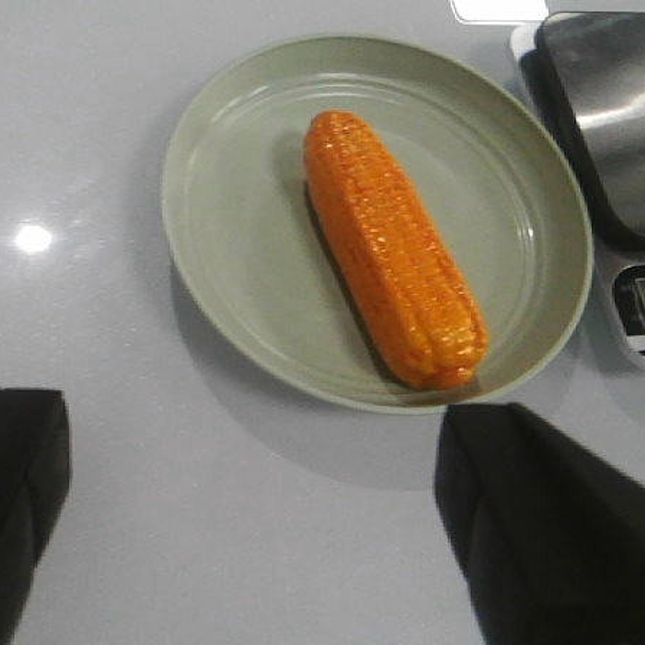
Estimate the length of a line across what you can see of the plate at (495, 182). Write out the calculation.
True span: about 19.3 cm
Edges: (164, 224), (589, 224)
Span in the image = 589 - 164 = 425 px
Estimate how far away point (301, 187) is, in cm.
33.7
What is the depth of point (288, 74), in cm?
35.4
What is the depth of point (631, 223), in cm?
32.0
